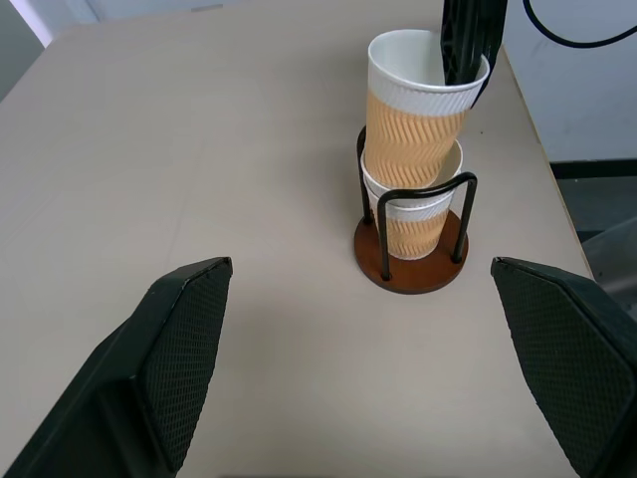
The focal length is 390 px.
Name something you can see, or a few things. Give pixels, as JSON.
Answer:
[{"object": "wire cup holder", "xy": [410, 275]}]

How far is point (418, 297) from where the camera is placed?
0.329m

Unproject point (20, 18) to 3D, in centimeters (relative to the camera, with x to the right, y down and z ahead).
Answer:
(-61.5, -46.0, 79.6)

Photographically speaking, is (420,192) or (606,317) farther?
(420,192)

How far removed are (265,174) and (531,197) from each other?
26.9 centimetres

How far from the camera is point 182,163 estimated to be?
1.508 ft

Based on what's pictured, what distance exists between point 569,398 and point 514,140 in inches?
15.67

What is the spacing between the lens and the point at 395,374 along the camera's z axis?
0.297m

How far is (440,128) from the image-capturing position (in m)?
0.230

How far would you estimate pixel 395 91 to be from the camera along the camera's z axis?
0.216m

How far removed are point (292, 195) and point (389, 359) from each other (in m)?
0.191

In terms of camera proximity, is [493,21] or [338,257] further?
[338,257]

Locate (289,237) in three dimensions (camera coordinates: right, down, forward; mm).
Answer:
(-29, -4, 377)

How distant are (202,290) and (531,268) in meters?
0.072

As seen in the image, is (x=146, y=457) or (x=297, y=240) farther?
(x=297, y=240)

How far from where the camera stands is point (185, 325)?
7.3 cm

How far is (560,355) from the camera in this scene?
7.4 centimetres

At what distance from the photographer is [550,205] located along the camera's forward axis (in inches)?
14.32
